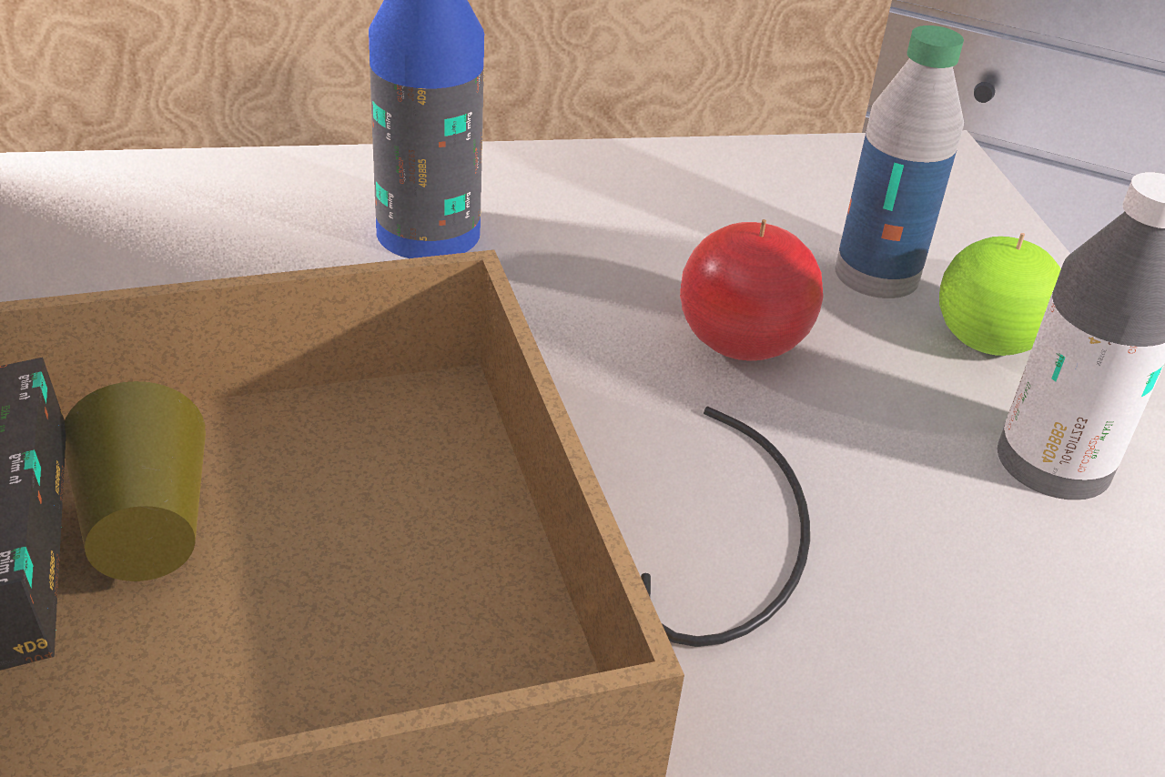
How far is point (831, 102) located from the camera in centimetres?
123.1

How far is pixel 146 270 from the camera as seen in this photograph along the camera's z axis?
0.798 metres

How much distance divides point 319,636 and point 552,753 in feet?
0.461

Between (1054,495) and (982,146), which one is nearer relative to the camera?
(1054,495)

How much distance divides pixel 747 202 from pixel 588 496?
1.356ft

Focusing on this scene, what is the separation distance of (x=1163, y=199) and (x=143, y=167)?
65.1cm

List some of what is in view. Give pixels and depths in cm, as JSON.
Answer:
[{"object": "cup", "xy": [136, 478], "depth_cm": 56.8}]

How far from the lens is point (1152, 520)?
682 millimetres

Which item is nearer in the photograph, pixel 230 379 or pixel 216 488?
pixel 216 488

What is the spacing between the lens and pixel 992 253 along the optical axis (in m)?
0.756

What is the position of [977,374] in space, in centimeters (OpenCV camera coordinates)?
(23.8, -0.8, 77.3)

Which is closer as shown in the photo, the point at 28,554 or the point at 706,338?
the point at 28,554

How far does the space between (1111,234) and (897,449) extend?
164 millimetres

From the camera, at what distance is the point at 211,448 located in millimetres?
672

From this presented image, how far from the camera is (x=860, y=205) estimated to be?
80.4cm

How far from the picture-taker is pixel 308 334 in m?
0.694

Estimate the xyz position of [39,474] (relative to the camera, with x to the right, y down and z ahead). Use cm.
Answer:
(-22.2, 3.5, 52.5)

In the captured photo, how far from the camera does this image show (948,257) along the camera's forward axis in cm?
87.4
